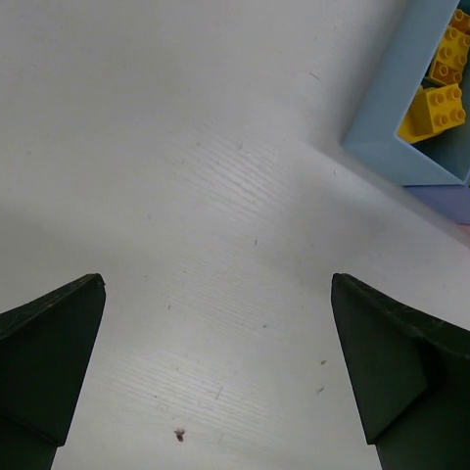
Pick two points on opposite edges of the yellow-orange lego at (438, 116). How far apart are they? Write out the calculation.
True size ~ 3.2 cm
Opposite edges: (433, 89), (441, 131)
Apparent size = sqrt((441 - 433)**2 + (131 - 89)**2) = 43 px
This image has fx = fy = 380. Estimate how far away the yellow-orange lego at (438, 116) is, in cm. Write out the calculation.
Depth = focal length * true size / apparent size = 380 * 3.2 / 43 = 28.3 cm
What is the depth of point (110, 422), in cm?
30.7
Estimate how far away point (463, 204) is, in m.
0.315
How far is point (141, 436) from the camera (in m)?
0.315
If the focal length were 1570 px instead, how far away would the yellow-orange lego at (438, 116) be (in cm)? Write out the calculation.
Depth = focal length * true size / apparent size = 1570 * 3.2 / 43 = 116.8 cm
